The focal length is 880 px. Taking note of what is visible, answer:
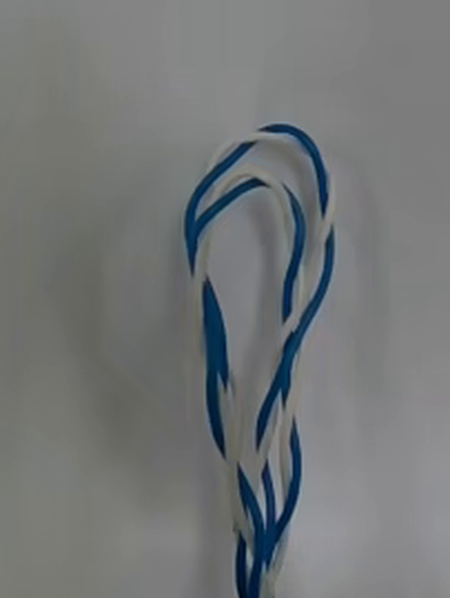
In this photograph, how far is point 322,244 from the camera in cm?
10.9

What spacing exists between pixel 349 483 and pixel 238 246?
0.037 meters

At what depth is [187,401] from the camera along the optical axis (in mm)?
117

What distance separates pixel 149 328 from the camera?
0.113m

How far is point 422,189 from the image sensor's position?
0.349ft

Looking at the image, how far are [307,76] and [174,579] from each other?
0.072 m

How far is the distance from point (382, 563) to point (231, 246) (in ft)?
0.169

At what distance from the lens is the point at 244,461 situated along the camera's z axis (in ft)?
0.393

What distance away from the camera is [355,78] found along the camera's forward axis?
0.101m

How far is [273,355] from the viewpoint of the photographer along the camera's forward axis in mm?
114

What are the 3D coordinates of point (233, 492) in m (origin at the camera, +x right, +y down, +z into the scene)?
(0.001, 0.026, 0.121)

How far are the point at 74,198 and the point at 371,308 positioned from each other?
0.040 meters

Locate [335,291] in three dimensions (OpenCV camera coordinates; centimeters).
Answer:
(1.4, -0.1, 11.1)

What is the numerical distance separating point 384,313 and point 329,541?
34 millimetres

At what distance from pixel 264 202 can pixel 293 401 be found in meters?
0.027

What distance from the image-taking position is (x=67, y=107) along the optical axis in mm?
103

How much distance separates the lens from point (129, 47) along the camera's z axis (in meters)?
0.100

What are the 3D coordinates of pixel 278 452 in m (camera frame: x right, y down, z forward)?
(0.007, 0.020, 0.119)
